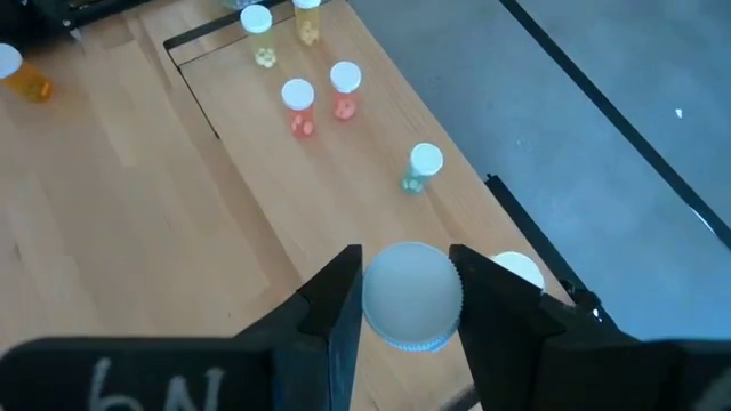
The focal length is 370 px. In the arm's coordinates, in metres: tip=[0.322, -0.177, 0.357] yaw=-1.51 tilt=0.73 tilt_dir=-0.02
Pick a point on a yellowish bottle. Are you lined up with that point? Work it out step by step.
Yellowish bottle: at (308, 34)
Spot straight below the gripper: (397, 267)
Error right in the image ≈ -0.053 m
Error up in the image ≈ 0.282 m
Image right, in the arm's axes = (cos(yaw), sin(yaw)) = (cos(-1.51), sin(-1.51)) = (0.061, -0.998)
Image up, in the arm's axes = (-sin(yaw), cos(yaw)) = (0.998, 0.061)
Move = error right × image right + error up × image up = -0.053 × (0.061, -0.998) + 0.282 × (0.998, 0.061) = (0.278, 0.070) m
Target = tip + move = (0.322, -0.177) + (0.278, 0.070) = (0.600, -0.107) m
Distance to move = √(0.278² + 0.070²) = 0.287 m
Lined up (within 0.02 m)? 0.287 ≥ 0.02, so no
